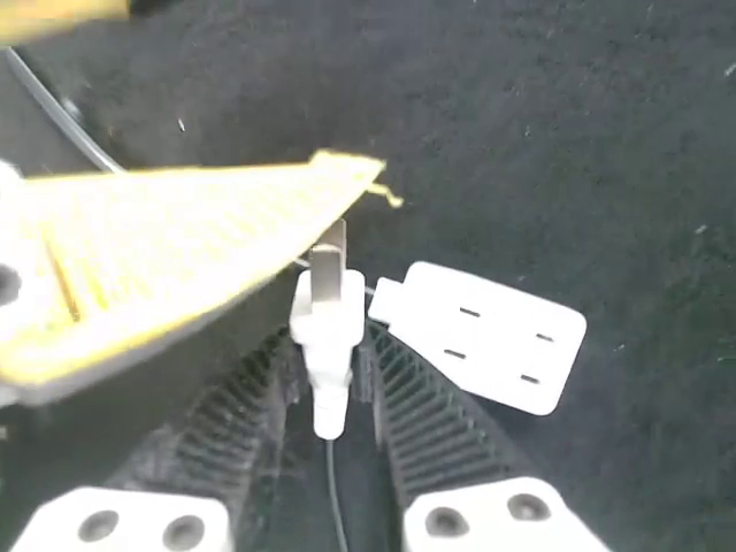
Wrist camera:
Q: How far is the socket from me, looking through this camera, in millimeters? No need to be exact. Return JSON.
A: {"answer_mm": 137}
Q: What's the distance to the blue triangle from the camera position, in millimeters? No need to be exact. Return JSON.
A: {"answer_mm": null}
